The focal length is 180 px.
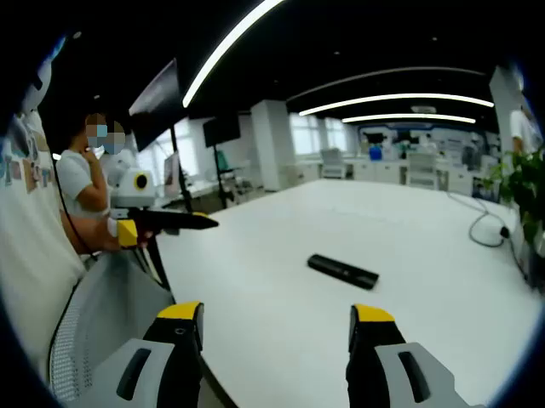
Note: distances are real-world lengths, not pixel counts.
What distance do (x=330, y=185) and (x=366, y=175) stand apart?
1.997 m

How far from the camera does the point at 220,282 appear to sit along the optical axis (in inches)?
13.77

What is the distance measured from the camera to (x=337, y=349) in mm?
174

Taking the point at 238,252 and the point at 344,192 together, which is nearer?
the point at 238,252

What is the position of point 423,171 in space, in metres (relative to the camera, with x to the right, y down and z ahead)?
(2.143, -0.662, 1.857)

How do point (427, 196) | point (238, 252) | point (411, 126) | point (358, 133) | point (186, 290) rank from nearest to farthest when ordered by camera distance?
point (186, 290) → point (238, 252) → point (427, 196) → point (411, 126) → point (358, 133)

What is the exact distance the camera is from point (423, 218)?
46.0cm

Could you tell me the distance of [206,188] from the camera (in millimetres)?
2082

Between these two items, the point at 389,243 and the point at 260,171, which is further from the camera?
the point at 260,171

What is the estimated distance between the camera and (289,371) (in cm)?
15.7

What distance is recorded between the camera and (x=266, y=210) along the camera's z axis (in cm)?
79.3

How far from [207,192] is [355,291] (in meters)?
2.099

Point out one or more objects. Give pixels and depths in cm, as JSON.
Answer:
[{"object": "counter", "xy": [255, 306], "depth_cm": 27.8}]

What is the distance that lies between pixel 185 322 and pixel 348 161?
3.310 m

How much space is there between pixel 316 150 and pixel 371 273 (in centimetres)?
496.2

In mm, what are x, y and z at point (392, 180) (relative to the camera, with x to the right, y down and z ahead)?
(1840, -570, 2309)

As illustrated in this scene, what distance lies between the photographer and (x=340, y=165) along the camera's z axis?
9.640 ft

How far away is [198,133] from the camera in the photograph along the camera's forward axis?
365.8cm
